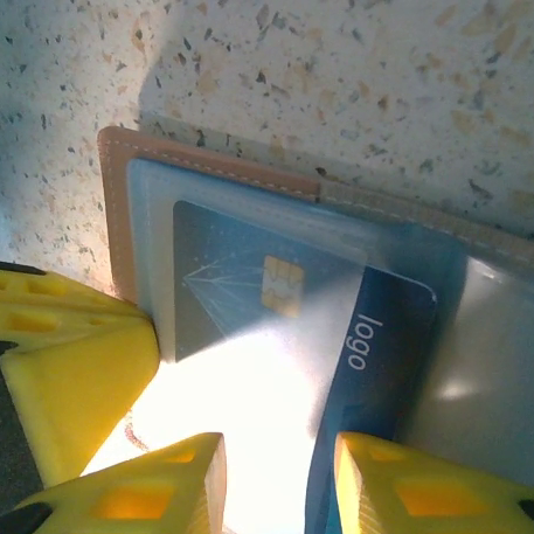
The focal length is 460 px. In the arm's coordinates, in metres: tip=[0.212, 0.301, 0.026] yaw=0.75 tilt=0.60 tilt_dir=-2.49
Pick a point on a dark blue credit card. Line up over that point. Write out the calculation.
Dark blue credit card: at (238, 281)
Spot straight below the gripper: (307, 427)
Offset right in the picture ≈ -0.017 m
Offset up in the picture ≈ 0.032 m
Picture right, in the arm's axes = (cos(yaw), sin(yaw)) = (cos(0.75), sin(0.75)) = (0.732, 0.682)
Picture up, in the arm's axes = (-sin(yaw), cos(yaw)) = (-0.682, 0.732)
Move = offset right × picture right + offset up × picture up = -0.017 × (0.732, 0.682) + 0.032 × (-0.682, 0.732) = (-0.034, 0.012) m
Goal = tip + move = (0.212, 0.301) + (-0.034, 0.012) = (0.178, 0.313) m
Distance to move = √((-0.034)² + 0.012²) = 0.036 m
Lined up to begin with (within 0.02 m)? 0.036 ≥ 0.02, so no
